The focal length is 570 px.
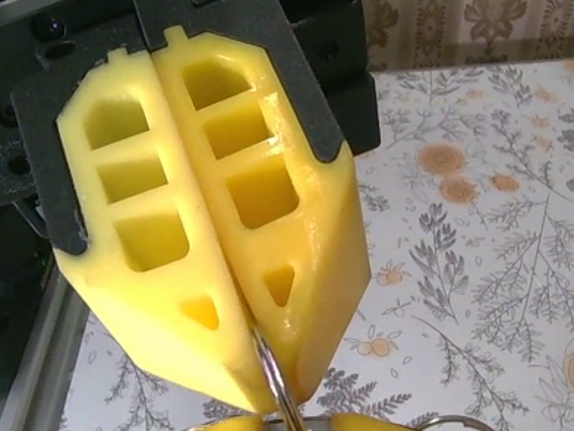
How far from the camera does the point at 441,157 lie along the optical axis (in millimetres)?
486

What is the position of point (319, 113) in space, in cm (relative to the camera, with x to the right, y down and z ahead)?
(0.6, -1.7, 9.8)

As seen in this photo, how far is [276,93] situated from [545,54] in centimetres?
66.7

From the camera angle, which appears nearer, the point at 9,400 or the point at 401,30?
the point at 9,400

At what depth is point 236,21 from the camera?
0.356ft

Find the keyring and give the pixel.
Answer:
(287, 408)

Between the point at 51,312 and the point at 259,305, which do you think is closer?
the point at 259,305

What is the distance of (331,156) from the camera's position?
9.4 centimetres

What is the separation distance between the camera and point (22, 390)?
0.35 metres

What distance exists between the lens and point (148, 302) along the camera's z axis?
87mm

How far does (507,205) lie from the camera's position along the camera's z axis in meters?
0.44

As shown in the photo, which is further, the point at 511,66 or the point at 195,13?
the point at 511,66

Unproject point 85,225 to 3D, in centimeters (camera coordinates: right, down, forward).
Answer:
(-3.3, 0.2, 9.3)

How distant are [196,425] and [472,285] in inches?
7.93

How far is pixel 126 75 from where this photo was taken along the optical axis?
0.342 ft

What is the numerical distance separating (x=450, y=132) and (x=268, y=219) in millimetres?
442

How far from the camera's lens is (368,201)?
0.45 m

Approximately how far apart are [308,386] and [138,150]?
48mm
